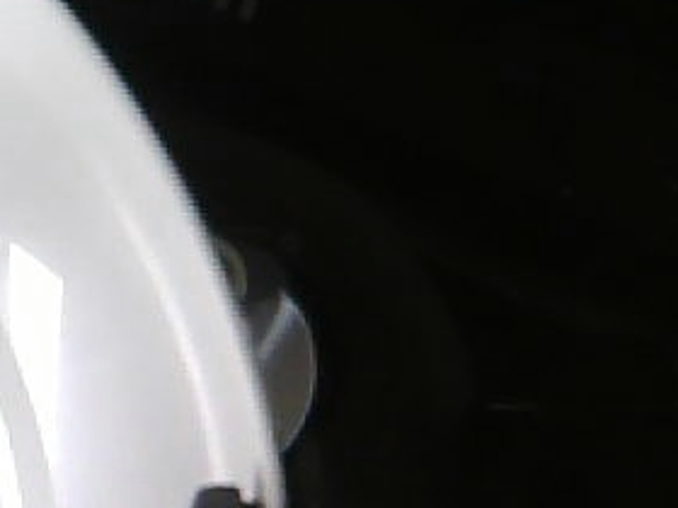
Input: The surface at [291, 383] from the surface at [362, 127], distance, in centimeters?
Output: Roughly 4.7 cm.
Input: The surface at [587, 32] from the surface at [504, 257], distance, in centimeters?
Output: Roughly 4.0 cm.
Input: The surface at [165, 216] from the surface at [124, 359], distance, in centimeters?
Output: Roughly 1.7 cm.
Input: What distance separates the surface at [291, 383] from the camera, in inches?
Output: Approximately 7.6 in.
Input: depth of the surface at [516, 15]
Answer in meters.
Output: I'd say 0.206 m.
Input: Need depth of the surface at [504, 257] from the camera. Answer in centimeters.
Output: It's 20.4 cm away.
